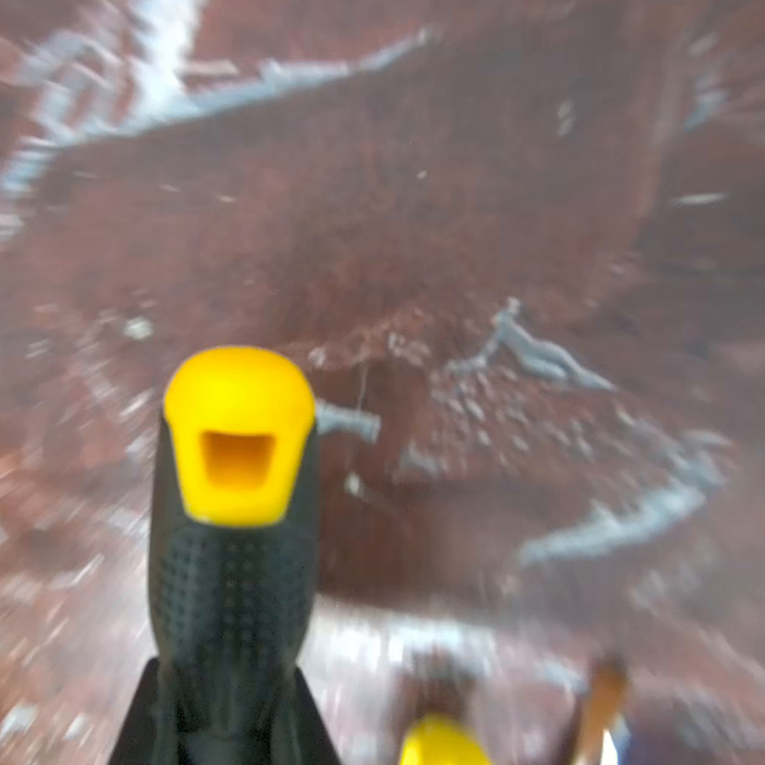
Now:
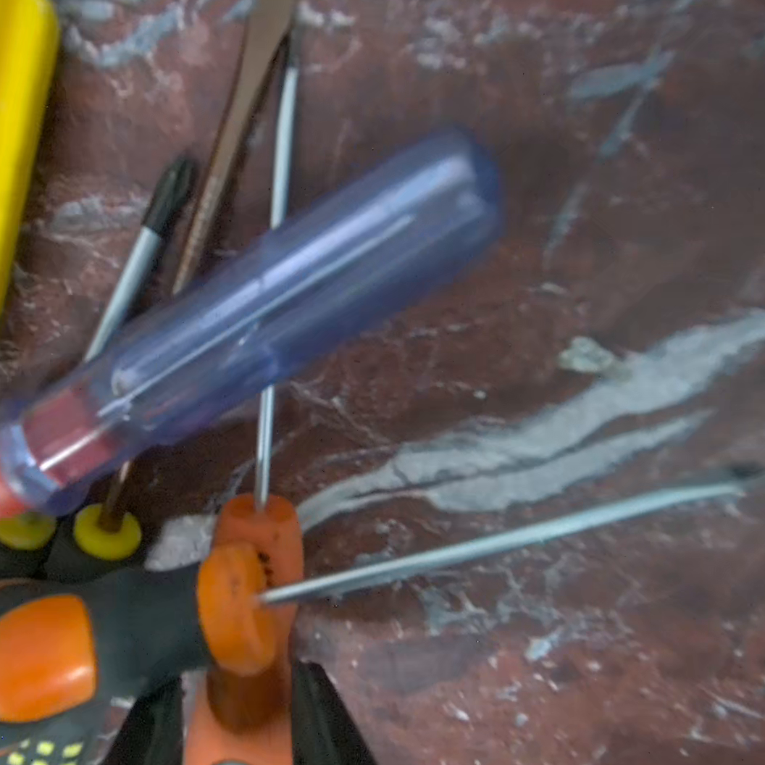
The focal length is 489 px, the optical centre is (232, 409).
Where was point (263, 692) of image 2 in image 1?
moved
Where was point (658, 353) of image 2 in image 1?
out of view
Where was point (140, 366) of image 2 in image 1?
out of view
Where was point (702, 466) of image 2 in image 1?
out of view
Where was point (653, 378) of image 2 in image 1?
out of view
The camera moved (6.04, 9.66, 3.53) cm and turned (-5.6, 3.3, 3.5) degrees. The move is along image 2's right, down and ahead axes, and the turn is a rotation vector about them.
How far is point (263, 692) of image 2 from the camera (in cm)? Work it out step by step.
In image 1: it moved, so can't triangulate
Estimated depth ≈ 8.3 cm
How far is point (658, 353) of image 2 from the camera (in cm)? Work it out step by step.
In image 1: out of view, so can't triangulate
Estimated depth ≈ 8.3 cm
